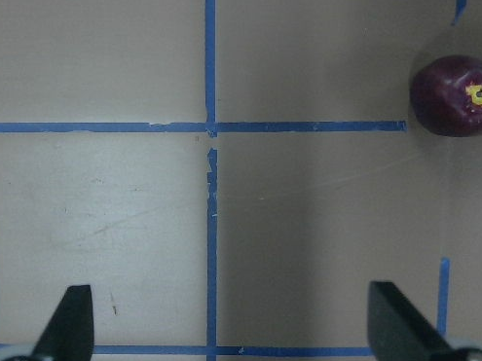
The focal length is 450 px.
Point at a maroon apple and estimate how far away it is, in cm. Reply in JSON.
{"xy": [457, 90], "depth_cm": 37.6}
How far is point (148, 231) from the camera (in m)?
0.466
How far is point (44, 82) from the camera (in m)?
0.451
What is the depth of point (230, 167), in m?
0.457
